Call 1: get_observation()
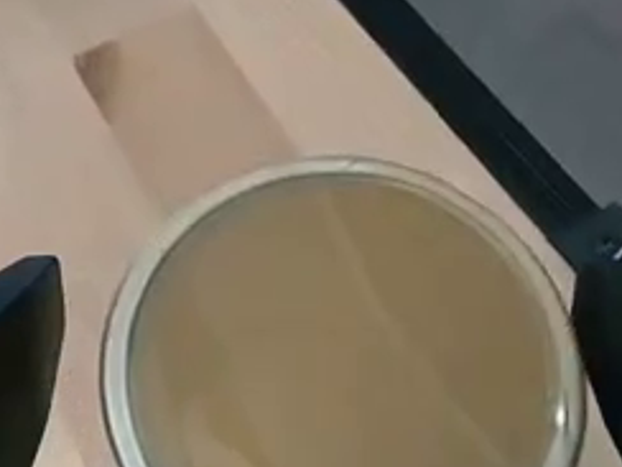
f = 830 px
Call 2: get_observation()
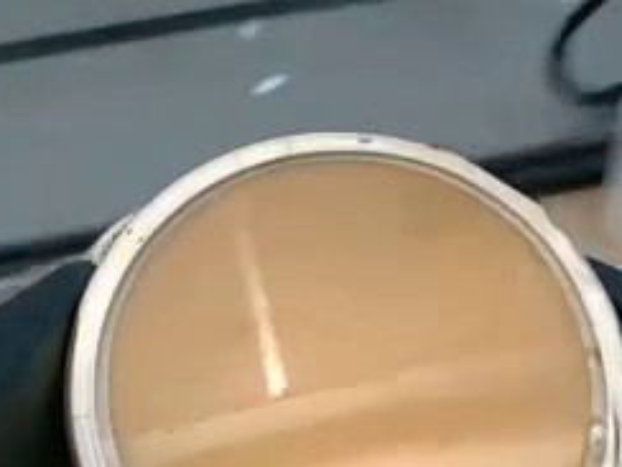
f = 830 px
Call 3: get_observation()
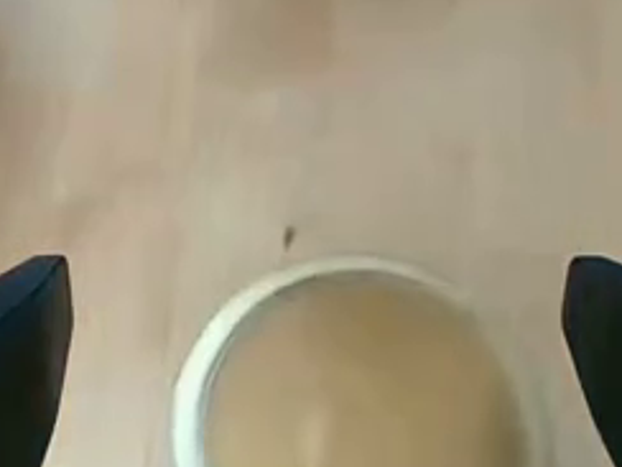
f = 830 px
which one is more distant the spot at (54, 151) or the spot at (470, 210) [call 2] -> The spot at (54, 151) is more distant.
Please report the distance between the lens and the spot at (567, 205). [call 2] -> 43.8 cm from the camera.
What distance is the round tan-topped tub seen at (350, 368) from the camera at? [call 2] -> About 9.1 cm from the camera.
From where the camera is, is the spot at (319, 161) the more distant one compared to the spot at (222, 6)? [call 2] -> no
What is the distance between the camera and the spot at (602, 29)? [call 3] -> Maybe 31.1 cm.
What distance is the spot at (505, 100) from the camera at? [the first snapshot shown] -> About 128.1 cm from the camera.
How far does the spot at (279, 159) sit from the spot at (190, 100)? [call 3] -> The distance is about 4.2 cm.
